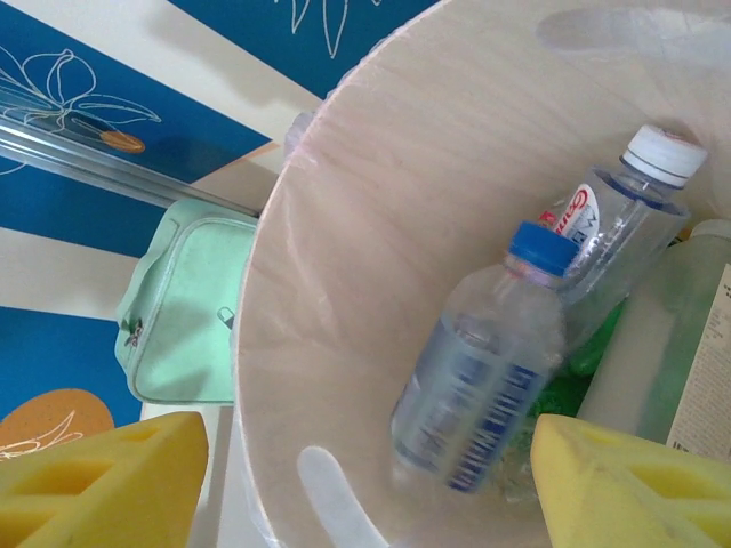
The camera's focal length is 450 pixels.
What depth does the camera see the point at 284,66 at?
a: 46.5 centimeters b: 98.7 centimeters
a

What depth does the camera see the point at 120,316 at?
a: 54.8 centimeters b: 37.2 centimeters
a

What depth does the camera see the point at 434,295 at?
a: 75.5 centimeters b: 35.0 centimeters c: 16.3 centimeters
b

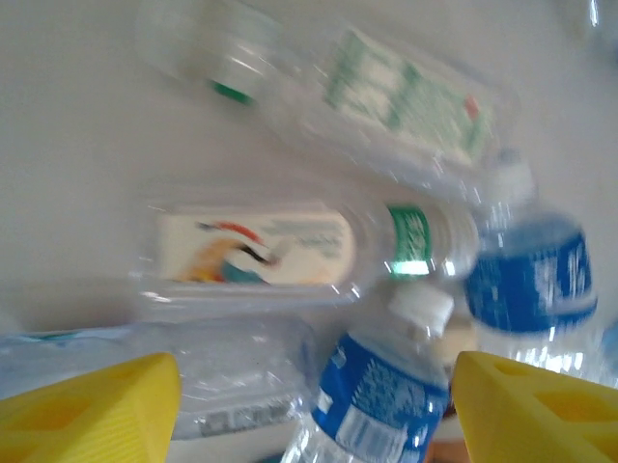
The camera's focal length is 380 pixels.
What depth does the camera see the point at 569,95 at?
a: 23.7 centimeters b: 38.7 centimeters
a

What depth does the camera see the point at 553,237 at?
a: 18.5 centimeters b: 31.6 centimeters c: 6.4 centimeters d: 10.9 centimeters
a

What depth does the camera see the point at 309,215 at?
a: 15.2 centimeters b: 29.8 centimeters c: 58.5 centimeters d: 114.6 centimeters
a

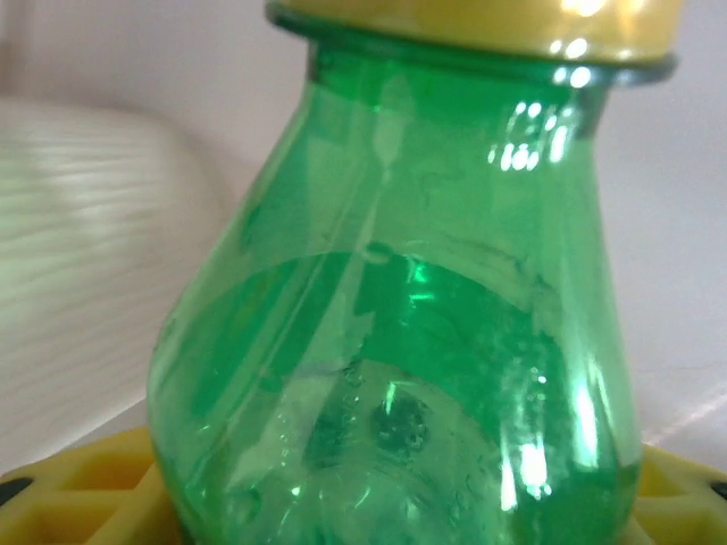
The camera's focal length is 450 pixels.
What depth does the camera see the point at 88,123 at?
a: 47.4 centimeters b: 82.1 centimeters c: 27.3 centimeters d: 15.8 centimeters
c

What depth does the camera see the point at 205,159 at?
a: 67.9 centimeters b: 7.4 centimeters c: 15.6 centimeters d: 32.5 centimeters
d

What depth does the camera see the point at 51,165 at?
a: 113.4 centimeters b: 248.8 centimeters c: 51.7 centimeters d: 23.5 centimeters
d

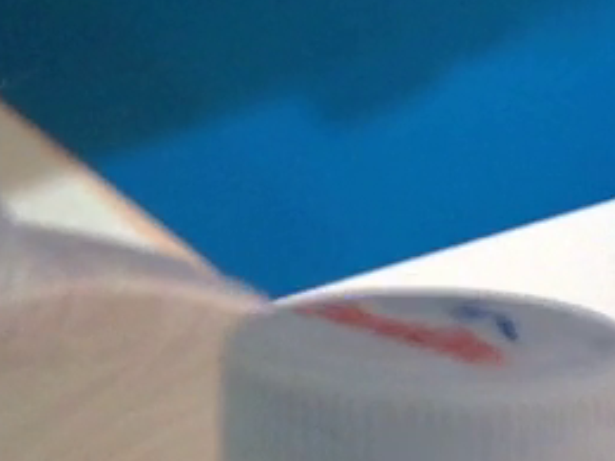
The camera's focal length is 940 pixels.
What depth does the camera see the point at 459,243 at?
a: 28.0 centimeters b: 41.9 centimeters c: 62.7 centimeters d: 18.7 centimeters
b

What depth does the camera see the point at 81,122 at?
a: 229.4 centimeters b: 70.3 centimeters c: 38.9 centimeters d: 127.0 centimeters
c

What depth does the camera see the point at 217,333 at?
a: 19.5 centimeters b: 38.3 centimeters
a

